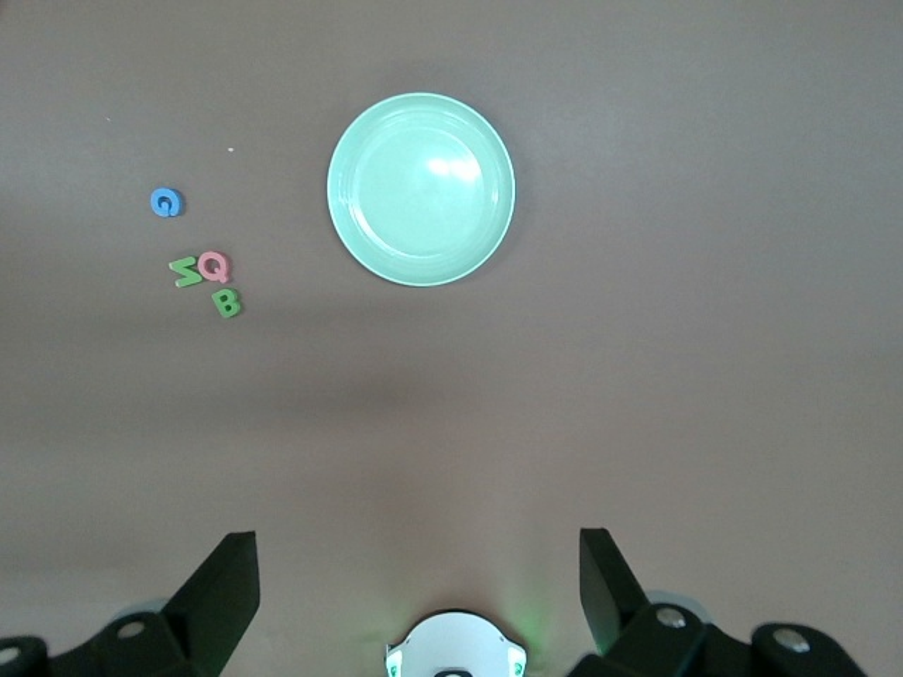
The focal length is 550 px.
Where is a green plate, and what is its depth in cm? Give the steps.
Pixel: (421, 175)
Edges: (421, 93), (421, 285)
Size in pixels = 285 - 93 = 192 px
Real size ≈ 19.9 cm
Depth = focal length * real size / size in pixels = 550 * 19.9 / 192 = 57.0 cm
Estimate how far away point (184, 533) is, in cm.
70.1
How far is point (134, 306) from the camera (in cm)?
63.3
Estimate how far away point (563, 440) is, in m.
0.666
